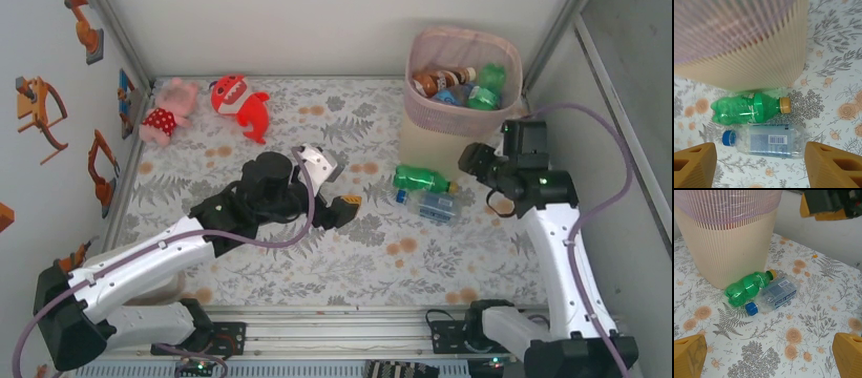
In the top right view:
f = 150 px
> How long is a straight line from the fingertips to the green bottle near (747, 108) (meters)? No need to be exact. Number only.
0.20
